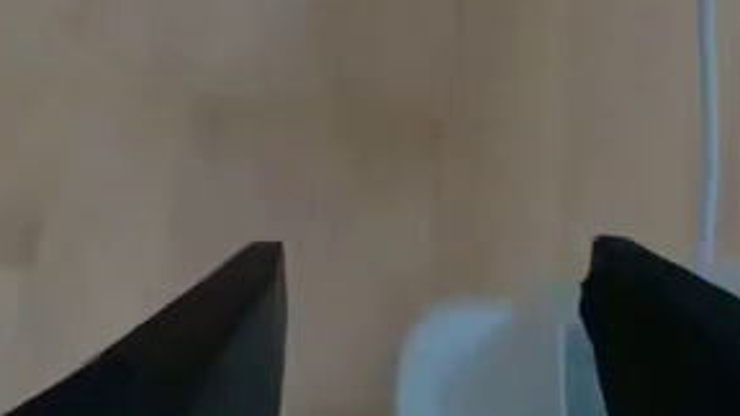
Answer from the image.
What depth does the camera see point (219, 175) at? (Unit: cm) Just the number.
28.5
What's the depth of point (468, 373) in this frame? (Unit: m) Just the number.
0.270
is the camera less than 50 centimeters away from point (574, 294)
yep
